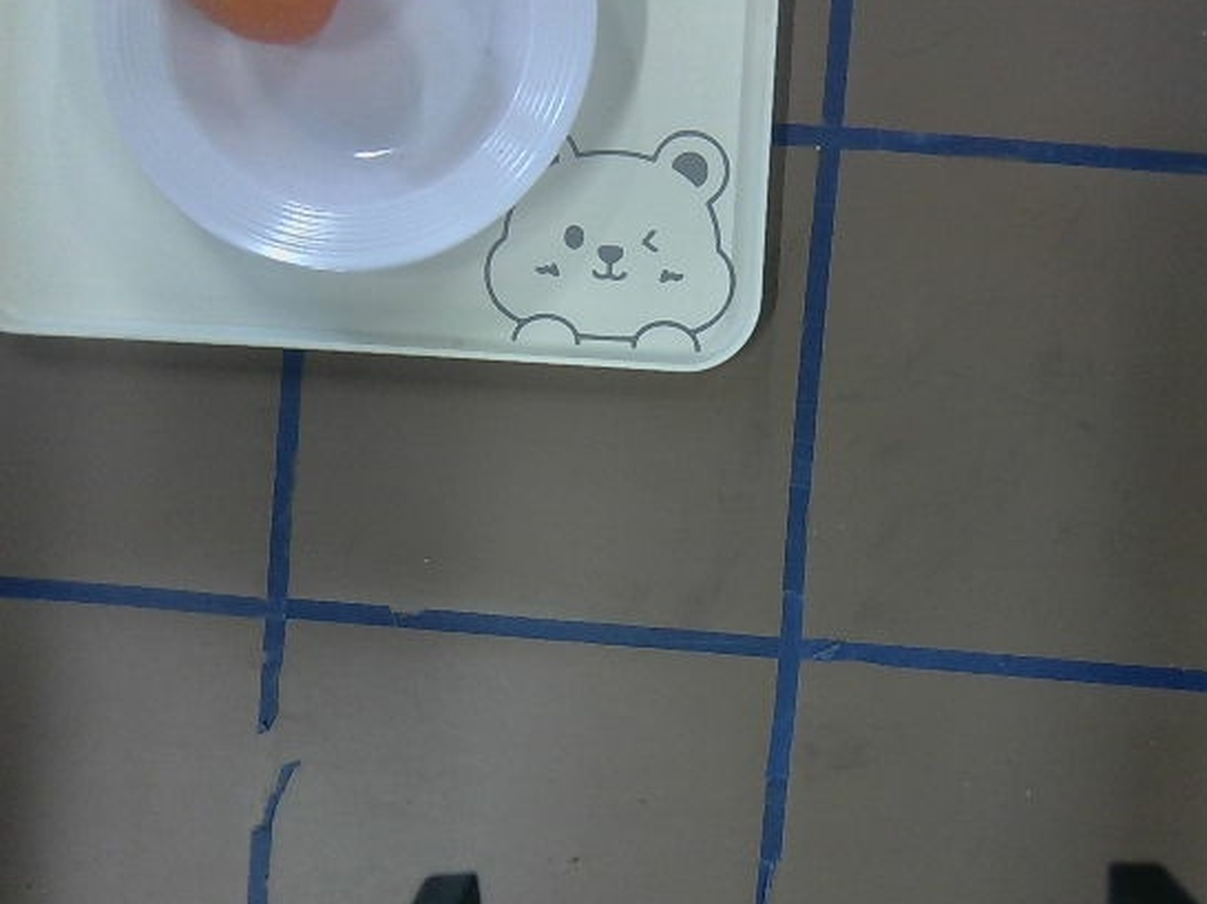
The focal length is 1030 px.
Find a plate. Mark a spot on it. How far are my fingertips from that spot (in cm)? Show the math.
Where the fingertips would meet: pixel (787, 891), depth: about 16.0 cm
Plate: pixel (361, 146), depth: about 47.7 cm
Ahead = object depth - fingertip depth = 47.7 - 16.0 = 31.7 cm
Right of the fingertips: about -17.4 cm
Down from the fingertips: about -23.2 cm
Total distance = sqrt(ahead^2 + right^2 + down^2) = sqrt(31.7^2 + (-17.4)^2 + (-23.2)^2) = 43.0 cm
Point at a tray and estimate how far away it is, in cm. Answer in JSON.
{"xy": [626, 261], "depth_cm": 47.7}
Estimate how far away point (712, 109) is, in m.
0.473
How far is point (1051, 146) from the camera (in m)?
0.473
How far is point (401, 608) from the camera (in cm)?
48.7
